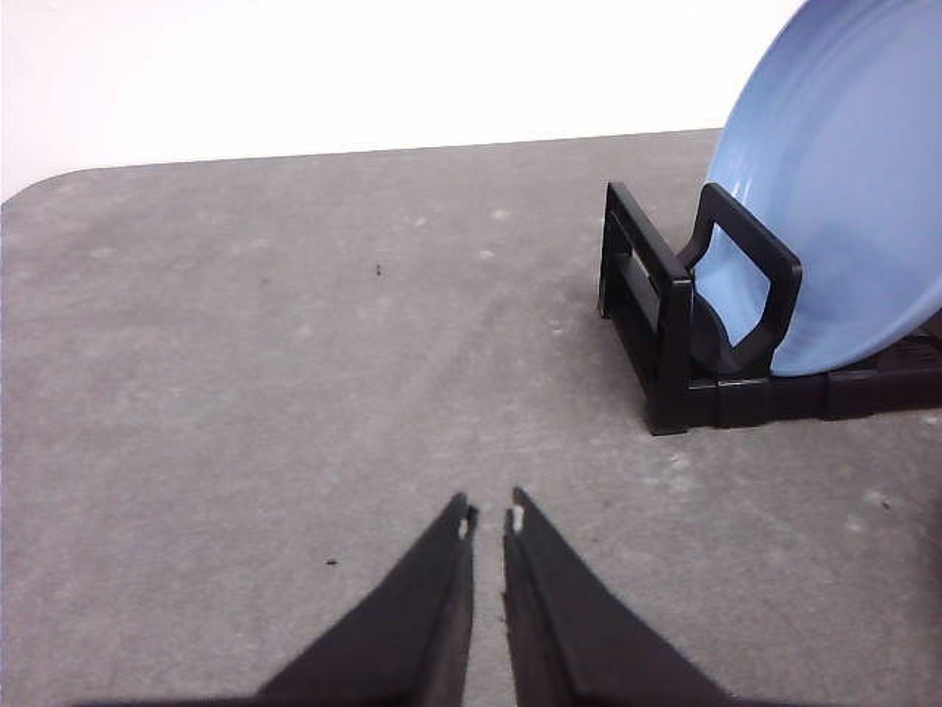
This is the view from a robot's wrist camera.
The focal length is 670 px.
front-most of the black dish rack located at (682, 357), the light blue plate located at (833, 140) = black dish rack
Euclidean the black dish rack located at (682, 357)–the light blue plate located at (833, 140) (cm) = 15.3
